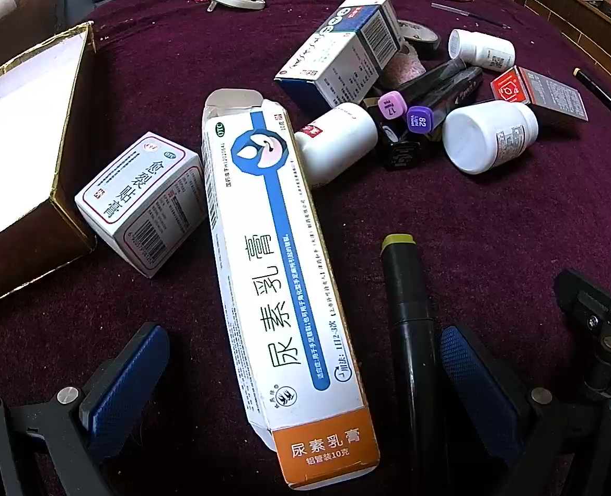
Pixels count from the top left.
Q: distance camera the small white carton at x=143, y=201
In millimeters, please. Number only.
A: 106
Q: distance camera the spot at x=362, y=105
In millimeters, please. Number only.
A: 166
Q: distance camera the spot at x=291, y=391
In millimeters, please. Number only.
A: 86
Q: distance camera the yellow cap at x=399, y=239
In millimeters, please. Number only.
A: 126
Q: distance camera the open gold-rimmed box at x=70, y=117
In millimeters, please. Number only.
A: 132
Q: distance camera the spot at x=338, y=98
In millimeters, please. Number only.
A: 157
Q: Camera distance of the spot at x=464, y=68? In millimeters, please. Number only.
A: 201
